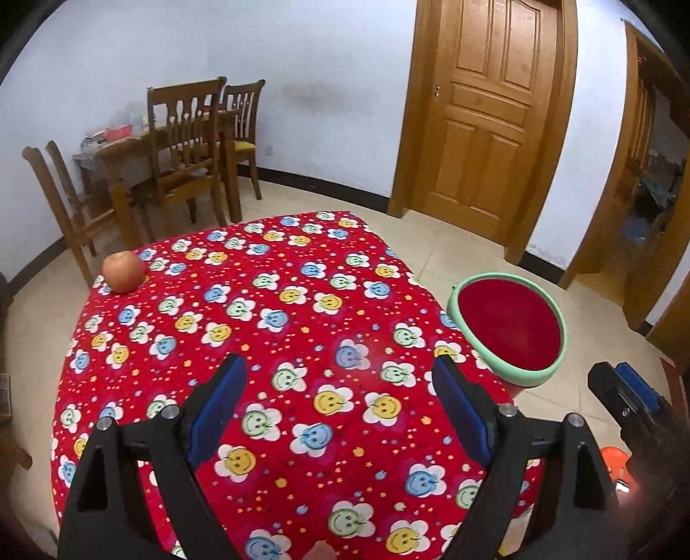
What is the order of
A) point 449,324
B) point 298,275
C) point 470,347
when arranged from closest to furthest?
point 470,347 → point 449,324 → point 298,275

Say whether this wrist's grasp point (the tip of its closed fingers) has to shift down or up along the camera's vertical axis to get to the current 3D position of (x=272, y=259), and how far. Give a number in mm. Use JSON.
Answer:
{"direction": "up", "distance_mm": 76}

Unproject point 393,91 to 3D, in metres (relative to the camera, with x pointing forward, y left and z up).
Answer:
(1.295, -0.315, 1.200)

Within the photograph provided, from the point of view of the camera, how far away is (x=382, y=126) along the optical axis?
1.481m

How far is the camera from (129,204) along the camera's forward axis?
94.6 cm

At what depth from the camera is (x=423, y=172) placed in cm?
170.7

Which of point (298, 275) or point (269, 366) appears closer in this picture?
point (269, 366)

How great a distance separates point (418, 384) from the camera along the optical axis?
258mm

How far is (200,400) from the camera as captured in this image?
0.075 meters

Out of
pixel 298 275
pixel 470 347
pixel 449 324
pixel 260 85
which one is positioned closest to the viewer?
pixel 470 347

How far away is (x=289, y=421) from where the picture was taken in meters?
0.218

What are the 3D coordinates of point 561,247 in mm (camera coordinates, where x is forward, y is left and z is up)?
(1253, -1405, 245)

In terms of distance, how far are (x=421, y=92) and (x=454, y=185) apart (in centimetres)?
69.2

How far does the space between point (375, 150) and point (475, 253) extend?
0.945 metres

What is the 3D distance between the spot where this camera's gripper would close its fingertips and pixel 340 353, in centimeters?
15.9

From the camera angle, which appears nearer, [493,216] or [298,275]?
[298,275]

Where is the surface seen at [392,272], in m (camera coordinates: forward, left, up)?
(0.400, -0.077, 0.019)

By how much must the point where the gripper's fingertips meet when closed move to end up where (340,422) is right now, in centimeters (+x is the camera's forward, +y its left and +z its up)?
(9.2, 0.1, -9.2)

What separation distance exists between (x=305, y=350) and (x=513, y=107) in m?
1.826

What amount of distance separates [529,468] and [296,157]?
2.211 metres

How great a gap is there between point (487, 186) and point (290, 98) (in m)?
1.581

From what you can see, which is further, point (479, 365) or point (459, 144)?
point (459, 144)

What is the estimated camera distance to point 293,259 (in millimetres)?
412

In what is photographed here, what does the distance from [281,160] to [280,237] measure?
1866mm

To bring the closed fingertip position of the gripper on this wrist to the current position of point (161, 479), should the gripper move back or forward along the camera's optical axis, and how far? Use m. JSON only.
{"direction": "back", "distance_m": 0.091}

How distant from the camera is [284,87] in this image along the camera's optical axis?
158.5 centimetres

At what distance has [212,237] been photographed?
1.466 ft
